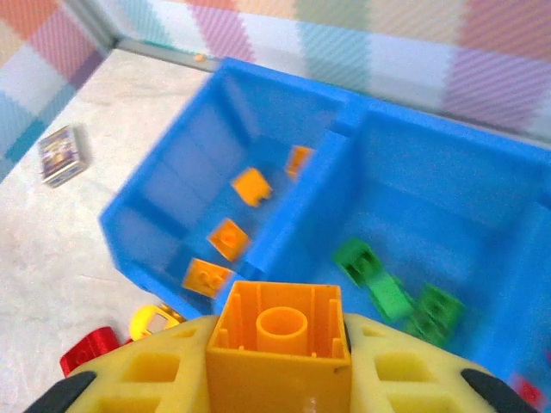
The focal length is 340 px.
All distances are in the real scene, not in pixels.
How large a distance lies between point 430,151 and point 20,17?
64.4 centimetres

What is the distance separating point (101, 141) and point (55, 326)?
26.8 centimetres

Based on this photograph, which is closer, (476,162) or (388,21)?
(476,162)

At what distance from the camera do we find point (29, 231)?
473 millimetres

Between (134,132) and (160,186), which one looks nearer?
(160,186)

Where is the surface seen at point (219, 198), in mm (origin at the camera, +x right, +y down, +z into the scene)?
(-63, -11, 411)

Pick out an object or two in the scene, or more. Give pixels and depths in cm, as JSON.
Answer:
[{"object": "yellow-orange square plastic brick", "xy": [279, 327], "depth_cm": 8.9}]

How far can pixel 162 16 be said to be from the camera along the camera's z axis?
521 millimetres

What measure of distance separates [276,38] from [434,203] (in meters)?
0.282

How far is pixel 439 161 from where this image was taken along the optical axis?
10.86 inches

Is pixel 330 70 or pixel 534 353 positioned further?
pixel 330 70

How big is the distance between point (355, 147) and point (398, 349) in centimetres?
23.7

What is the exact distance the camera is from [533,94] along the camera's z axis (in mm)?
319

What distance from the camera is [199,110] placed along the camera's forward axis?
1.106 feet

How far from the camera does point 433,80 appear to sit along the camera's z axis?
0.364 meters

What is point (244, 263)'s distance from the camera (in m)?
0.248

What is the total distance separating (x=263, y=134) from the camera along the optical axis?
42.9 centimetres

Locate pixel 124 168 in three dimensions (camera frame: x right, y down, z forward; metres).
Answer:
(-0.208, -0.056, 0.476)
